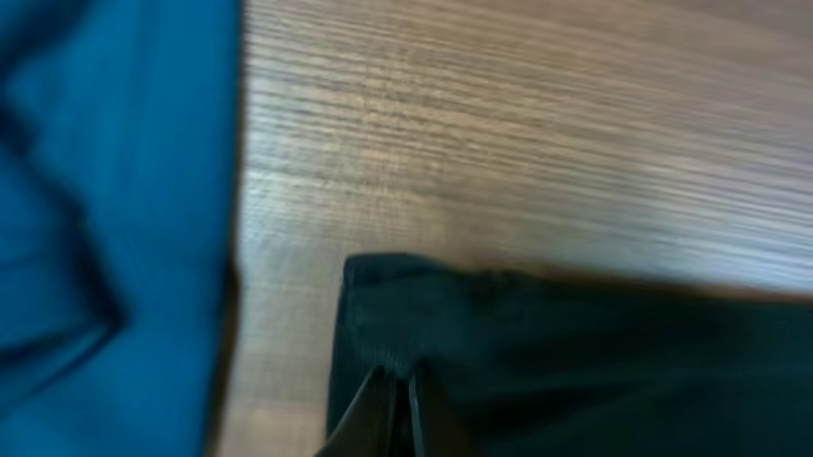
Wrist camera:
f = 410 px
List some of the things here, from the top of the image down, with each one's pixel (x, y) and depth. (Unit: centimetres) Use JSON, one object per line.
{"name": "blue cloth", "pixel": [118, 117], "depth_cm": 10.7}
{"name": "dark green cloth", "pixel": [531, 366], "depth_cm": 13.0}

